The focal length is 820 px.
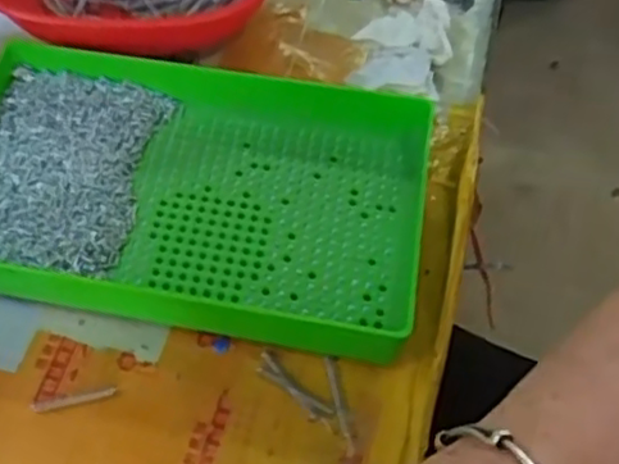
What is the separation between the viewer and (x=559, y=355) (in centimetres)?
33.3

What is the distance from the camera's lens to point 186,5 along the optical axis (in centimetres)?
50.4

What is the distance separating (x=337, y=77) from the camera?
0.50 meters

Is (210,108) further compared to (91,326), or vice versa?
(210,108)

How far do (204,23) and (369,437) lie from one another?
22.9 cm

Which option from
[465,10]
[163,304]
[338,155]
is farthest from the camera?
[465,10]

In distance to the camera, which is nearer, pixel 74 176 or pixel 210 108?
pixel 74 176

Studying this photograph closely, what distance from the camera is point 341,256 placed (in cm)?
42.2

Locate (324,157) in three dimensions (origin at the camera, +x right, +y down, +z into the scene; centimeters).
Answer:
(0.8, -4.2, 45.8)

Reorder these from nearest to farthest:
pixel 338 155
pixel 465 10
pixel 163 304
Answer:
pixel 163 304 < pixel 338 155 < pixel 465 10

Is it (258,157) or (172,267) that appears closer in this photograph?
(172,267)

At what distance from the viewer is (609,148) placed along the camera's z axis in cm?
142.0

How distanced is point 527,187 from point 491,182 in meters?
0.06

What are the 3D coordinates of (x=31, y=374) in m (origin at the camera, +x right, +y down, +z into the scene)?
(-0.133, 0.069, 0.384)

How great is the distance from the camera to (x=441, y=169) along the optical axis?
472 mm

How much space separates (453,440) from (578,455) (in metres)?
0.04

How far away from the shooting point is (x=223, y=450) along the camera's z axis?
371 mm

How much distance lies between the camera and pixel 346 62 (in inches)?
19.70

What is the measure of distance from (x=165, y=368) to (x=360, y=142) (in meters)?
0.17

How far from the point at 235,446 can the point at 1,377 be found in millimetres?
116

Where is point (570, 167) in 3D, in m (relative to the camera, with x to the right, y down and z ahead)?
(0.423, -0.106, 1.391)

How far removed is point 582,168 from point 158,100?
1067mm

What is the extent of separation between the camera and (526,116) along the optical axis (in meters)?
1.43
